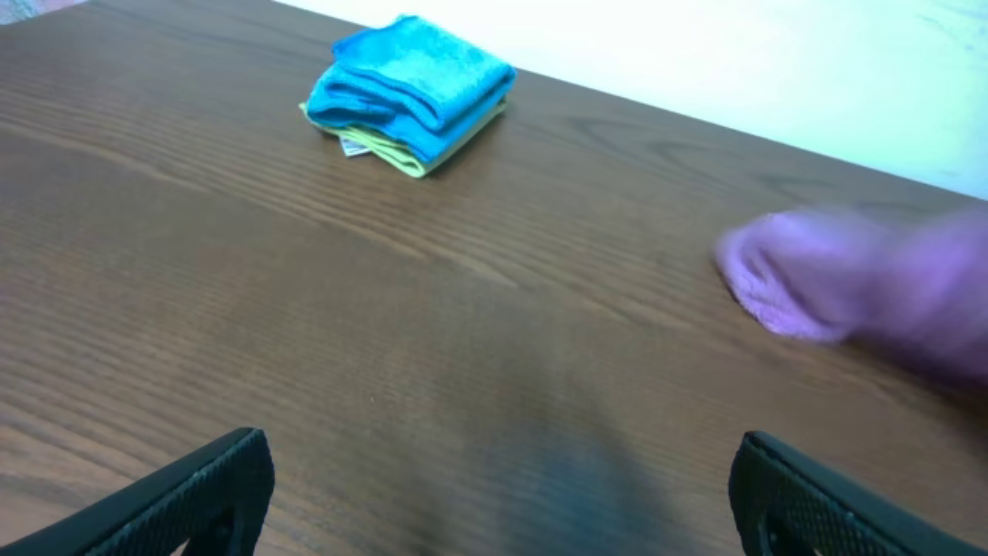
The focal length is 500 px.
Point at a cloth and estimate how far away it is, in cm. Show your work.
Location: (412, 84)
Endpoints: (334, 54), (474, 124)
Size in the image = sqrt((474 - 334)**2 + (124 - 54)**2) = 157 px
Real size ~ 11.4 cm
Depth = focal length * real size / size in the image = 500 * 11.4 / 157 = 36.3 cm
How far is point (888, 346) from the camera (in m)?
0.34
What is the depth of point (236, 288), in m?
0.28
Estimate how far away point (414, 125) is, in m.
0.36
